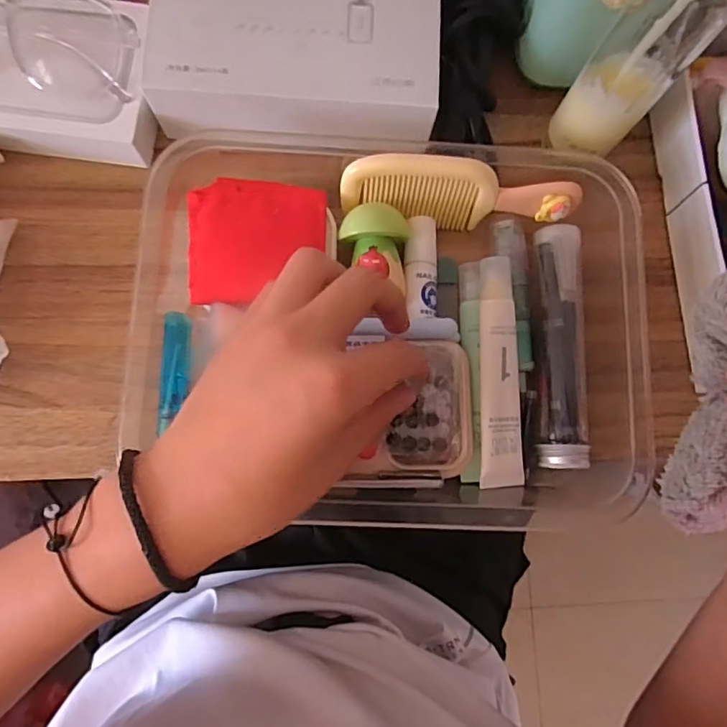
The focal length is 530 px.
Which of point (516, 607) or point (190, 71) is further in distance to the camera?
point (516, 607)

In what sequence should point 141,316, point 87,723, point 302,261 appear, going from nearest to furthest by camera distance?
point 302,261, point 141,316, point 87,723

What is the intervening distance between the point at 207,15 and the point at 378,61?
0.098 metres

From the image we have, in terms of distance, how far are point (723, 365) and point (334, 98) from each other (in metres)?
0.236

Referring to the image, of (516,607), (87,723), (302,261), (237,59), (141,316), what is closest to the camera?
(302,261)

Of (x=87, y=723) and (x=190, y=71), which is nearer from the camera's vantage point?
(x=190, y=71)

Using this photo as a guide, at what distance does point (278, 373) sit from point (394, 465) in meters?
0.103

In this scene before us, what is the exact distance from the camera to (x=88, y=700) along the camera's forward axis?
367 millimetres

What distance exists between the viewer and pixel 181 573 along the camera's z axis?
202mm

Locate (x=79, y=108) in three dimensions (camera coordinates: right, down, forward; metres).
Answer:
(-0.165, -0.148, 0.307)

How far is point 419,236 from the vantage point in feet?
1.021

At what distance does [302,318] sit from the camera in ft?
0.693

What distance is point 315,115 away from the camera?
11.85 inches

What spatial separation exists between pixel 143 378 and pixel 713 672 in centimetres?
30.6

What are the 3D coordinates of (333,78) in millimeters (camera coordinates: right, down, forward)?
(-17, -160, 297)

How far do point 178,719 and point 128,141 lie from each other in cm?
32.2

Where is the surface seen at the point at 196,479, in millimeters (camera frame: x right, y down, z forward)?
(-63, 44, 201)

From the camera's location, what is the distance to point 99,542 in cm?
20.5

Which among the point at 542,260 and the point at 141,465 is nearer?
the point at 141,465

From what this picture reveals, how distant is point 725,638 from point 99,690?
1.265 ft

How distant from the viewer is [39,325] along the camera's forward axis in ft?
1.019

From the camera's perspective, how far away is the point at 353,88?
0.297 meters

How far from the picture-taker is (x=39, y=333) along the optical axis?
0.309m
